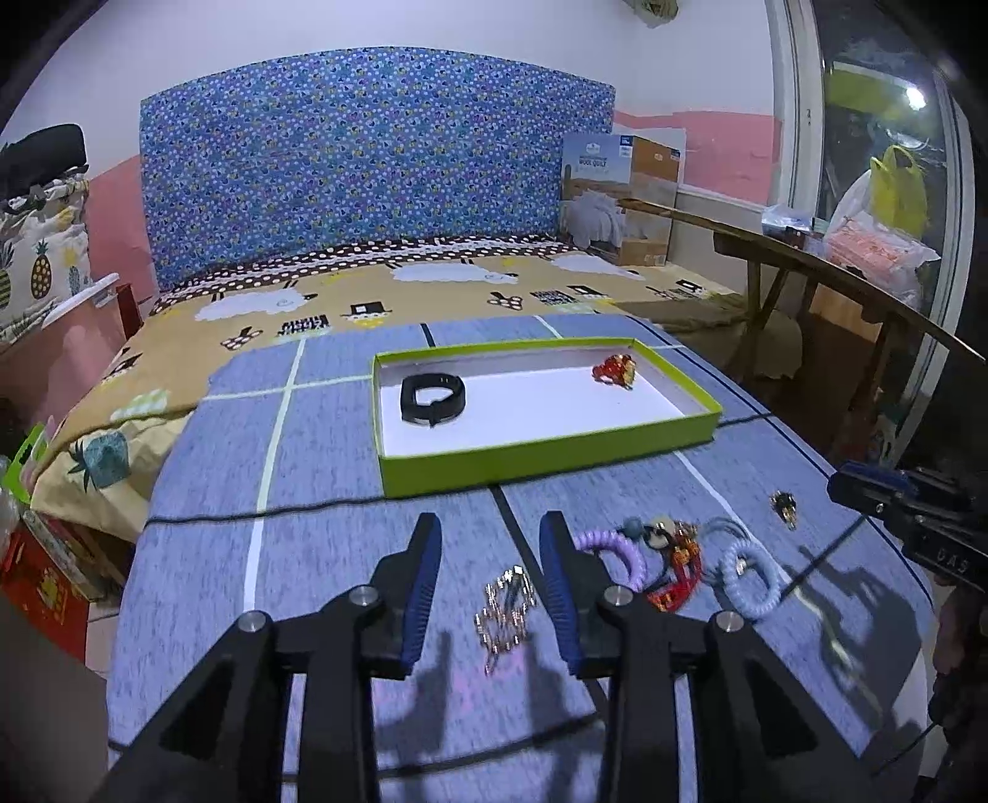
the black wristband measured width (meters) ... 0.052
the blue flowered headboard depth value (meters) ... 0.947
